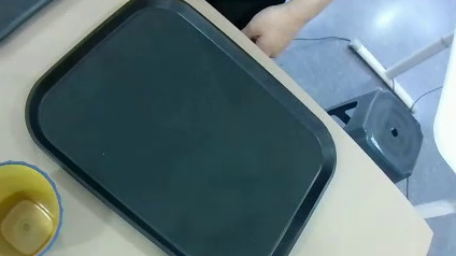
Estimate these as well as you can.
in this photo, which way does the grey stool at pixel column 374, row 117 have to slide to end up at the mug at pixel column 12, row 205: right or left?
Left
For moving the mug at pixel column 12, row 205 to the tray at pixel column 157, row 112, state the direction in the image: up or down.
Up
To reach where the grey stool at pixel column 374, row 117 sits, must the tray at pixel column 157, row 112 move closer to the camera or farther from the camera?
Farther
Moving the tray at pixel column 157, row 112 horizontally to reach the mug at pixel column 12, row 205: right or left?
Left
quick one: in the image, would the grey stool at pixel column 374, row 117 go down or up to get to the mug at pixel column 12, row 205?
Down
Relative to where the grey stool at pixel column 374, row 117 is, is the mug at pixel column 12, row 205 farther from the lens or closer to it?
Closer
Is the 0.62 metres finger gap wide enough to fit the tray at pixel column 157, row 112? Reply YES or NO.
YES
